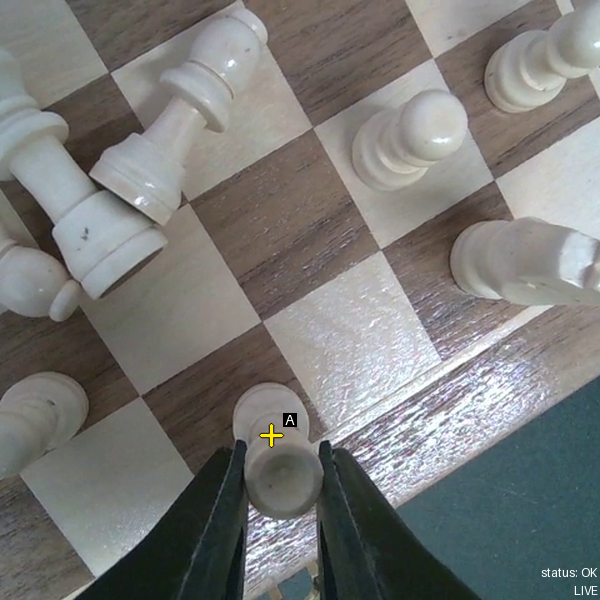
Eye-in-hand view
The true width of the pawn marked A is 0.4 inches.
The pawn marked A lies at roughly 3.3 inches from the camera.
